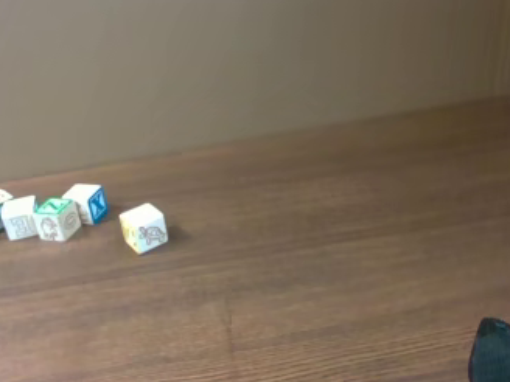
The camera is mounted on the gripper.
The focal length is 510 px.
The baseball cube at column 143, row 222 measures 4 centimeters across.
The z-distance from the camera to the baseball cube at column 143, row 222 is 44 centimeters.
